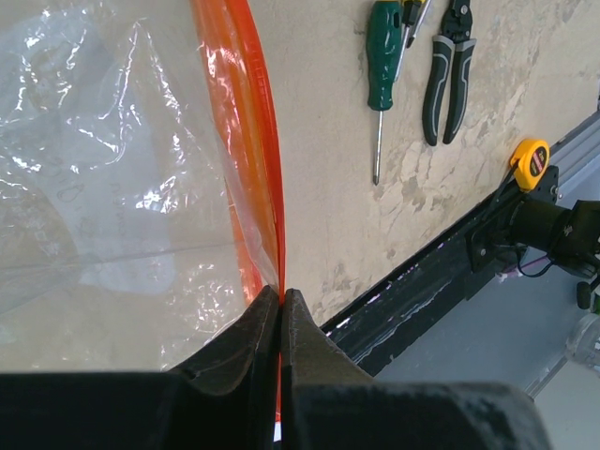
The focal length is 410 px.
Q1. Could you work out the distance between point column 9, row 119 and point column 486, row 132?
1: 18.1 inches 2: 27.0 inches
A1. 1

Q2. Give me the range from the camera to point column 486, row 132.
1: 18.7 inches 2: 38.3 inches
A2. 1

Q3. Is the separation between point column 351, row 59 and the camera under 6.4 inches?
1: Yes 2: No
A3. 2

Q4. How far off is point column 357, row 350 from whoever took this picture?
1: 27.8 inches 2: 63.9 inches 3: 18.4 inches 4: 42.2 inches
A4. 3

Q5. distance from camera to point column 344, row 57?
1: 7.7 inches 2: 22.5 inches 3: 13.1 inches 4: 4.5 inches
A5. 3

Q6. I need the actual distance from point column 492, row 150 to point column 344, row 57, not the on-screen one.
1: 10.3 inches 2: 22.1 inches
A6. 1

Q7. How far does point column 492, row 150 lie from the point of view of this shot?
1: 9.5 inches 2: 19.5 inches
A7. 2

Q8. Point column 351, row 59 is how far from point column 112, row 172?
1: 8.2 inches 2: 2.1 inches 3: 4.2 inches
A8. 1

